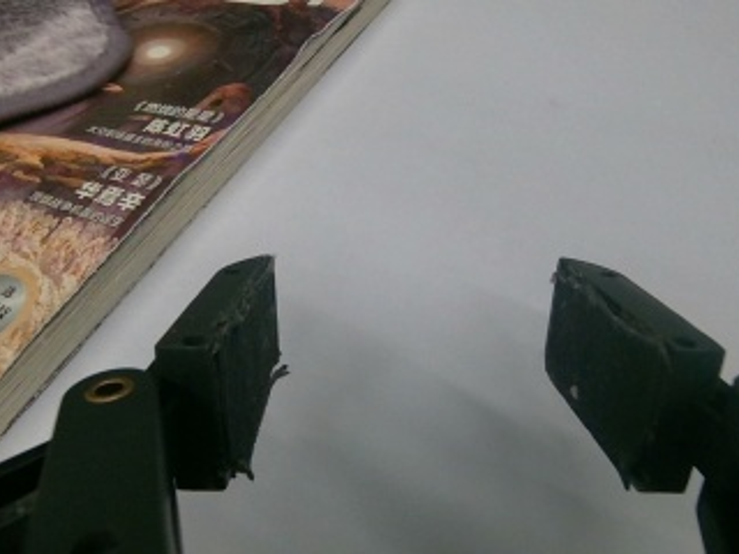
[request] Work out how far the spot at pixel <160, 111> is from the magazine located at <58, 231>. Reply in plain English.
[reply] A straight line from the spot at pixel <160, 111> to the magazine located at <58, 231> would be 58 mm long.
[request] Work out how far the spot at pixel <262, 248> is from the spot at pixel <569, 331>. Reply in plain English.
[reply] A straight line from the spot at pixel <262, 248> to the spot at pixel <569, 331> would be 91 mm long.
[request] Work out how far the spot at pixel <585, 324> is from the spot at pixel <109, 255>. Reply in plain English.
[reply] A straight line from the spot at pixel <585, 324> to the spot at pixel <109, 255> would be 118 mm long.
